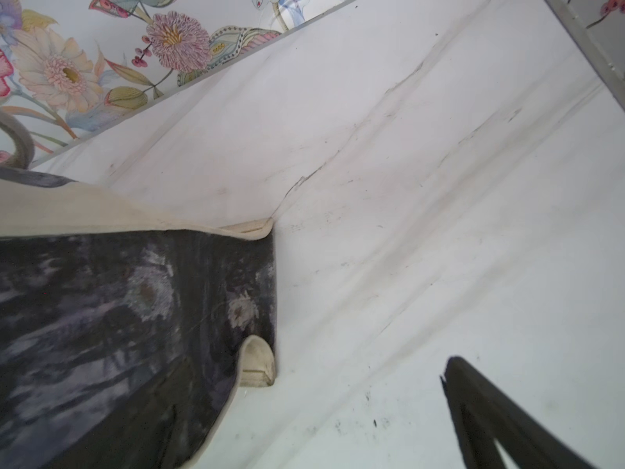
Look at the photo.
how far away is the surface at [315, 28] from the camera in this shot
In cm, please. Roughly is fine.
Somewhere near 35 cm.
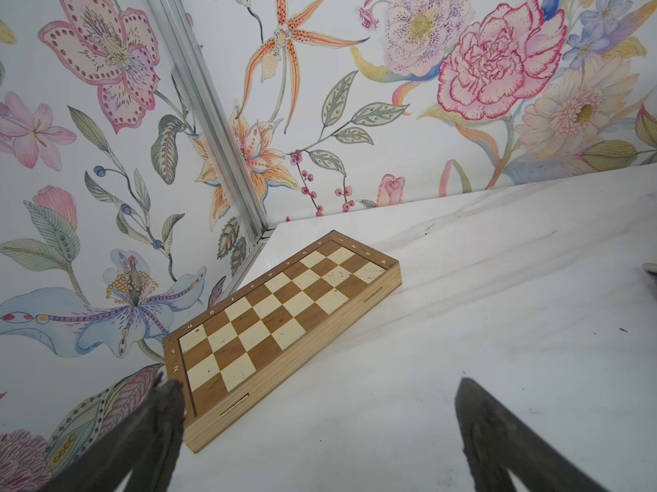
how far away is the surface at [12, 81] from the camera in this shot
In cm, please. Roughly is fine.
Somewhere near 24 cm.
